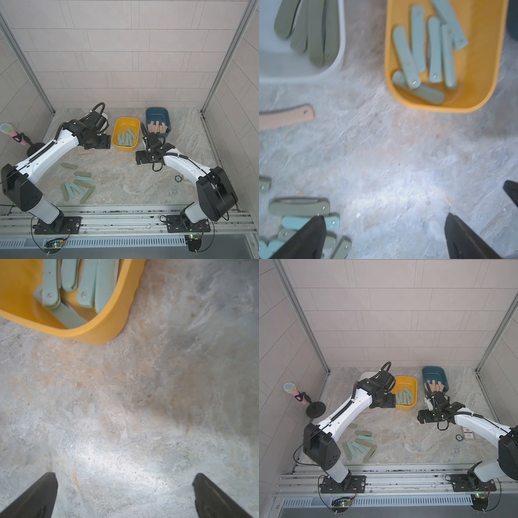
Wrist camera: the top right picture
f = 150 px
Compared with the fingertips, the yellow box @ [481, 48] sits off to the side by 0.150 m to the right.
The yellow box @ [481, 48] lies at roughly 0.243 m from the camera.
